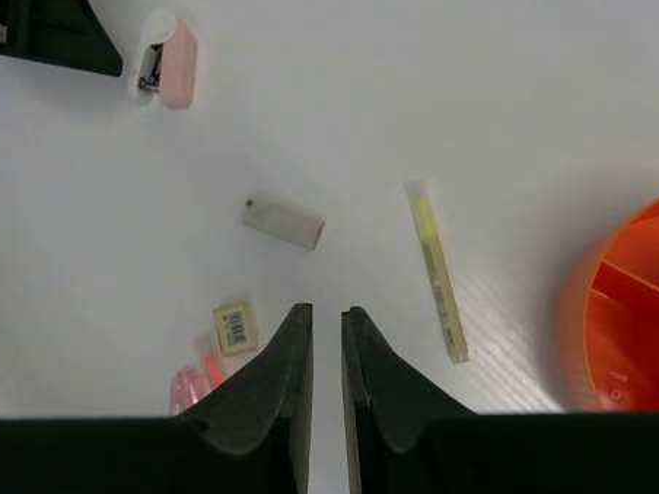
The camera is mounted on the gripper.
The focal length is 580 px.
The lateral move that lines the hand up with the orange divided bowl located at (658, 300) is 15.8 centimeters to the right.
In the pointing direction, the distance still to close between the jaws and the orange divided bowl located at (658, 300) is 7.3 centimeters.
